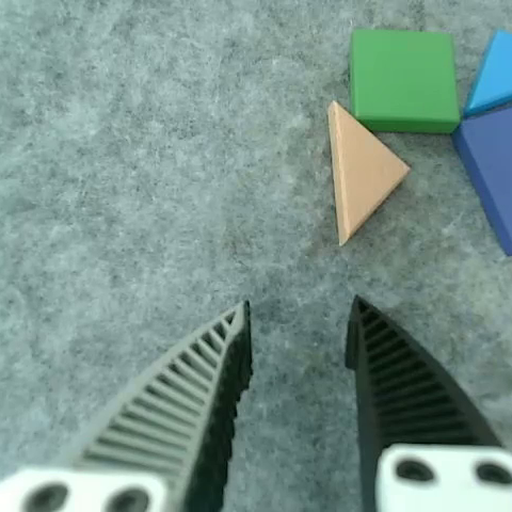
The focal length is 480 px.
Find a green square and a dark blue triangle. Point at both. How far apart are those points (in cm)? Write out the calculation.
Green square: pixel (403, 82), depth ≈ 16.1 cm
Dark blue triangle: pixel (505, 146), depth ≈ 16.2 cm
Gap in the image plane ≈ 4.0 cm
Depth gap = 16.2 − 16.1 = 0.1 cm
Total distance = √(gap in the image plane² + depth gap²) = √(4.0² + 0.1²) = 4.0 cm
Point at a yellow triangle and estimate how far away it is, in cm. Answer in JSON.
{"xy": [367, 170], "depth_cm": 15.3}
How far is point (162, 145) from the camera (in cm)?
15.8
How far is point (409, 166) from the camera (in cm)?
16.5
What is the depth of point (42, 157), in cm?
15.3
